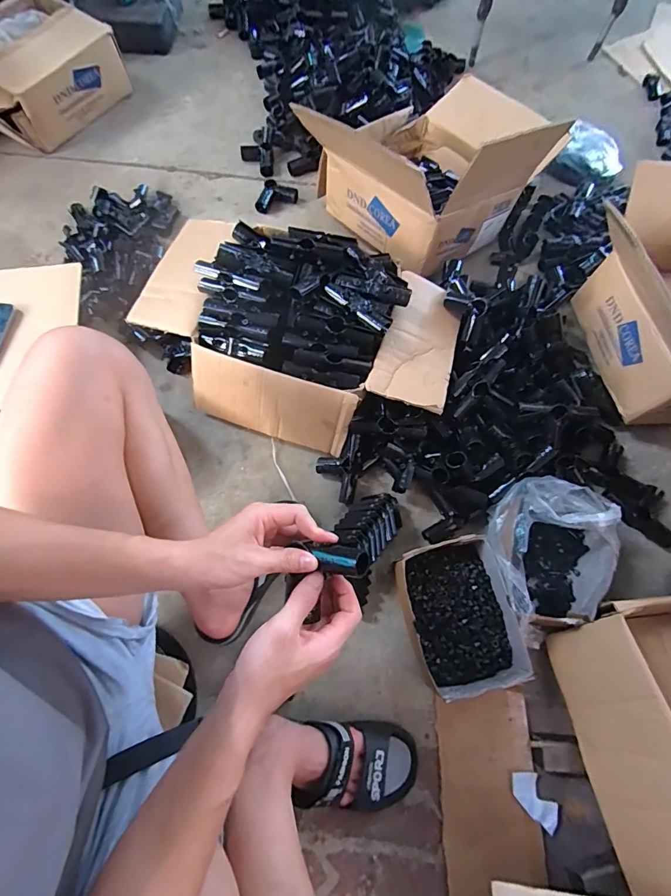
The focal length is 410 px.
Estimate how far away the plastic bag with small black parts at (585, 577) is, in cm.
65.8
